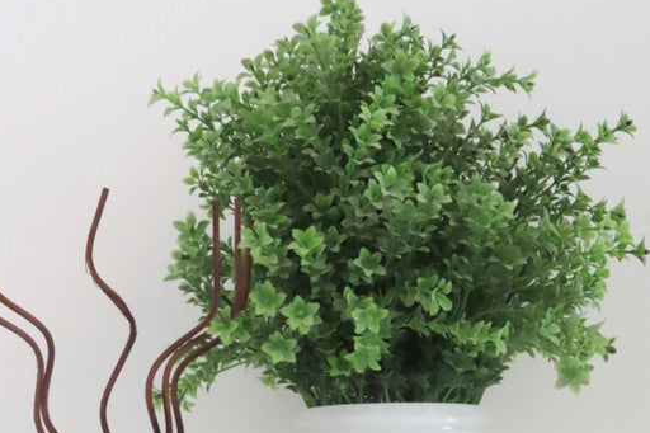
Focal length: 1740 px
The distance separating the spot at pixel [390, 420] and the foliage bunch located at [395, 219] is roughly 93 mm.
The distance between the lens and the foliage bunch is 759 mm.
The 3D distance between the spot at pixel [620, 168] and the spot at pixel [579, 338] comes to 171 mm.
The depth of the spot at pixel [620, 168] exceeds that of the spot at pixel [579, 338] by 136 mm.
